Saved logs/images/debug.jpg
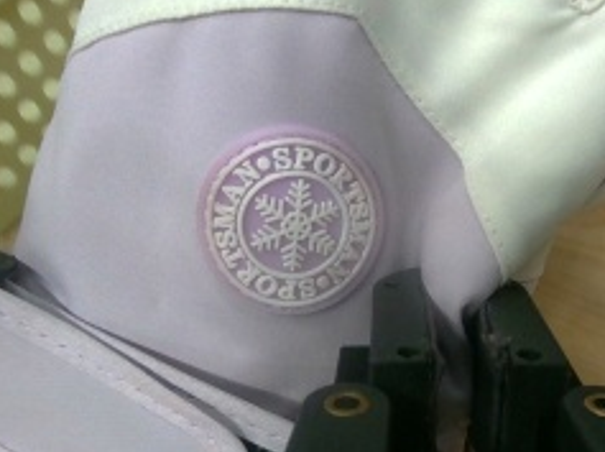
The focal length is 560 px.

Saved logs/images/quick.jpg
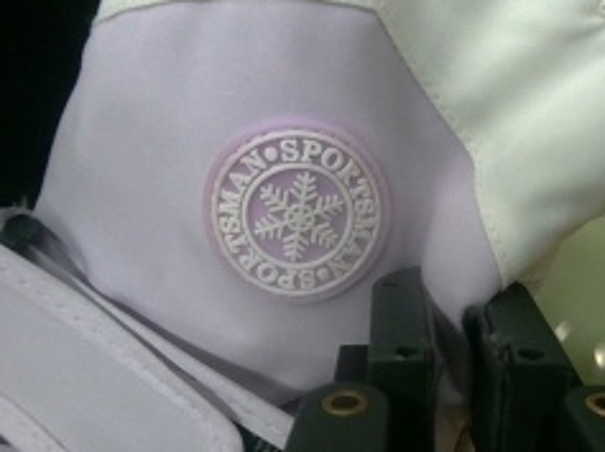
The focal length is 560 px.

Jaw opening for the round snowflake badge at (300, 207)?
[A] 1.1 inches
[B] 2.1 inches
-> A
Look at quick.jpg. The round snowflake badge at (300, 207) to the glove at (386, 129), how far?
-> 0.8 inches
